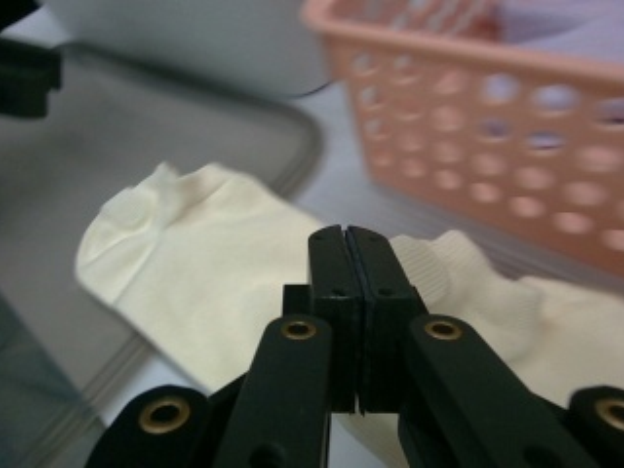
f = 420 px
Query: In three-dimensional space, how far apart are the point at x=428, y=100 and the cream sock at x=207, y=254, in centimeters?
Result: Roughly 10.7 cm.
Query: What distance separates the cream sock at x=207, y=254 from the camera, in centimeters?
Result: Roughly 18.2 cm.
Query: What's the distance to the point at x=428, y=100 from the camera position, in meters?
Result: Roughly 0.138 m.
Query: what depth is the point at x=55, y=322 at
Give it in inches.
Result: Roughly 7.7 in.
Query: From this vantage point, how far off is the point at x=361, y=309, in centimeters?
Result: Roughly 7.8 cm.
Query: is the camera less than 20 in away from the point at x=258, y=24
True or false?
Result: True.
